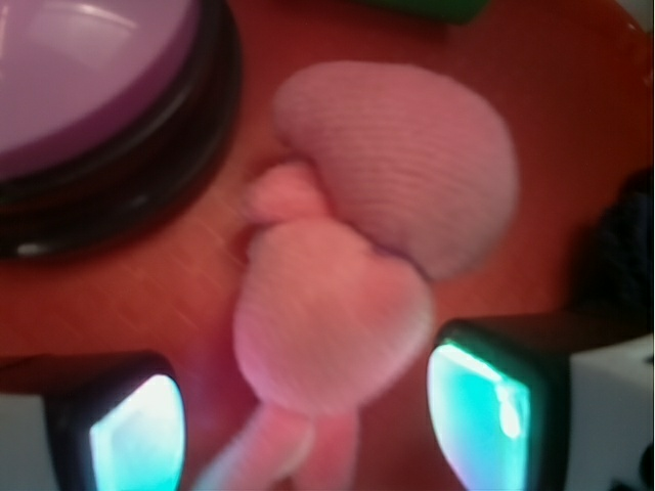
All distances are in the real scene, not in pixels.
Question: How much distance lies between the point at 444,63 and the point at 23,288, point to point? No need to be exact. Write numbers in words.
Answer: Thirteen centimetres

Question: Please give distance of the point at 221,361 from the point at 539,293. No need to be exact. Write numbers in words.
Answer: Nine centimetres

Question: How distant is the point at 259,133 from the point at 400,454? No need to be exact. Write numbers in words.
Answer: Eight centimetres

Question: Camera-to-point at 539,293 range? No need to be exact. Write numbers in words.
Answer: Nine centimetres

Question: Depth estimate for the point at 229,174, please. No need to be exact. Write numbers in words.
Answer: Eight centimetres

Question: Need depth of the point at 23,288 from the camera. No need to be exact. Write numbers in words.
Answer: Seven centimetres

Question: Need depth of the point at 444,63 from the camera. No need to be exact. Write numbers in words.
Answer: Ten centimetres

